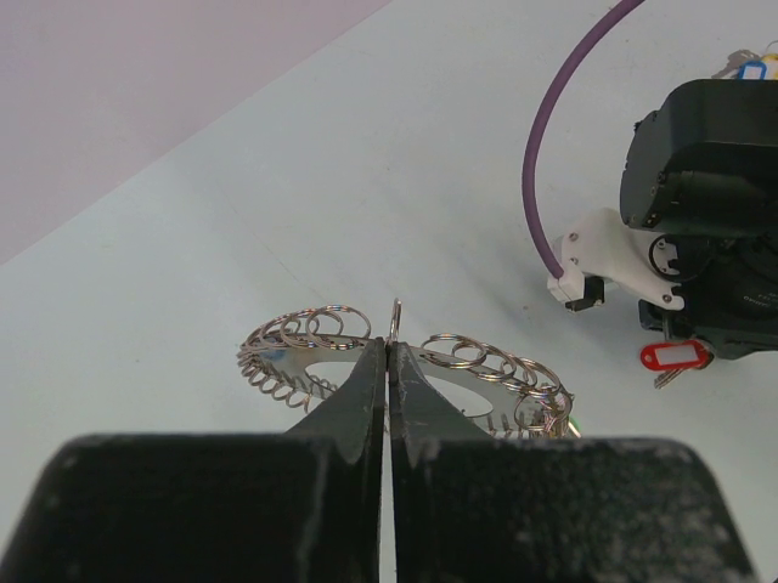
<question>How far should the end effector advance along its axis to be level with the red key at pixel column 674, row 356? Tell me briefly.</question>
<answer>Around 0.123 m to go.</answer>
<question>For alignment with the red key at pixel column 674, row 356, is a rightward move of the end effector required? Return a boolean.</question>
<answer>True</answer>
